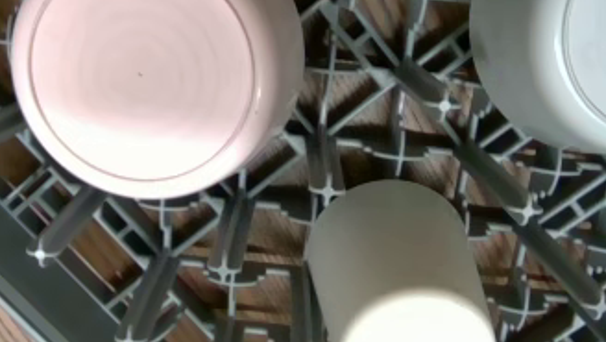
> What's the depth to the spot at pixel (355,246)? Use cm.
24.8 cm.
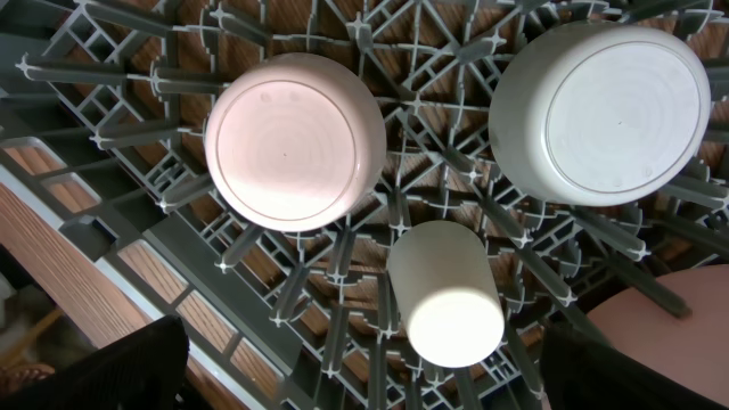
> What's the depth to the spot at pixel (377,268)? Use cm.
32.6 cm.
